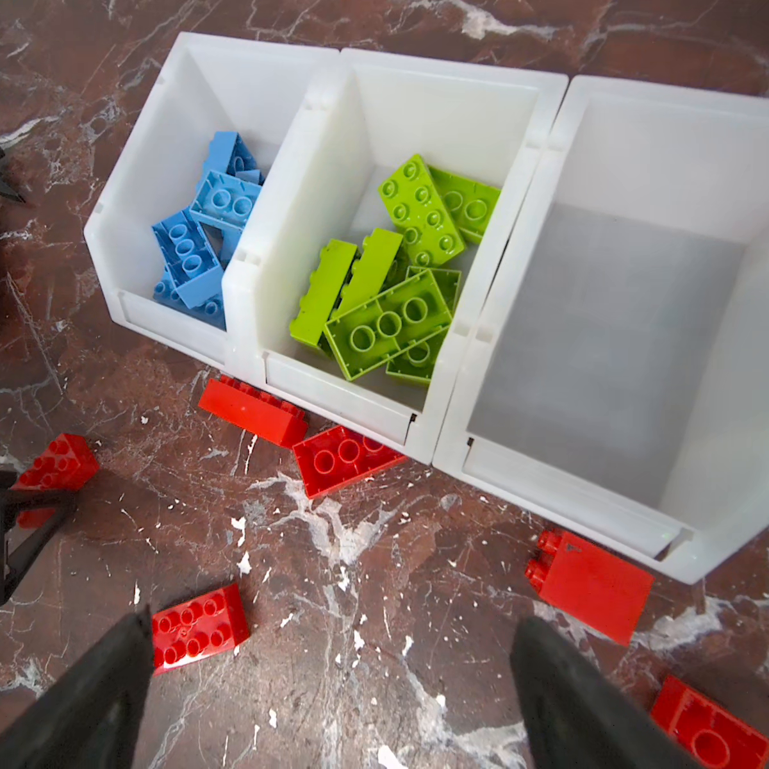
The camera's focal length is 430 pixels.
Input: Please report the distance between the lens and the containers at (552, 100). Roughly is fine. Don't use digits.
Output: twenty centimetres
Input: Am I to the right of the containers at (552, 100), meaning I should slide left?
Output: no
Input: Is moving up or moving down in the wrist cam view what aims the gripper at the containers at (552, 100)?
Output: up
